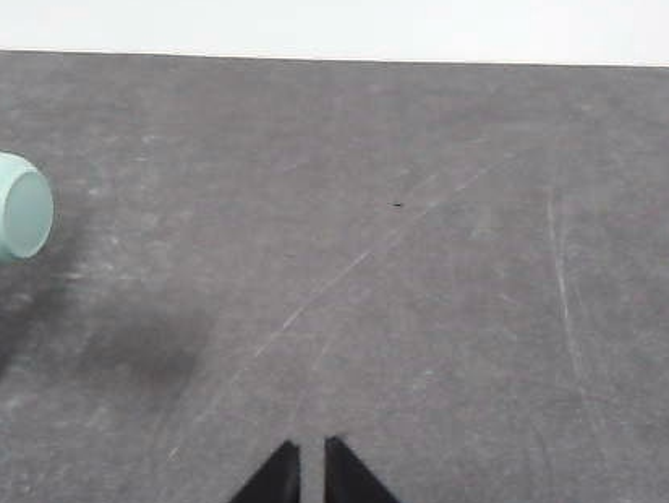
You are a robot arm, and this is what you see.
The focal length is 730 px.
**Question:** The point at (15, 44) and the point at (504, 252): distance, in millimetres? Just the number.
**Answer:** 517

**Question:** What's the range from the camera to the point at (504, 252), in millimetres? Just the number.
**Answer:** 417

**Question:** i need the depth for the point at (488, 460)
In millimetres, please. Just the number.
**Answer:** 282

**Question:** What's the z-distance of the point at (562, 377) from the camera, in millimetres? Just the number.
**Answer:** 326

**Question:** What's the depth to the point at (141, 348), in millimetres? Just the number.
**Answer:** 326

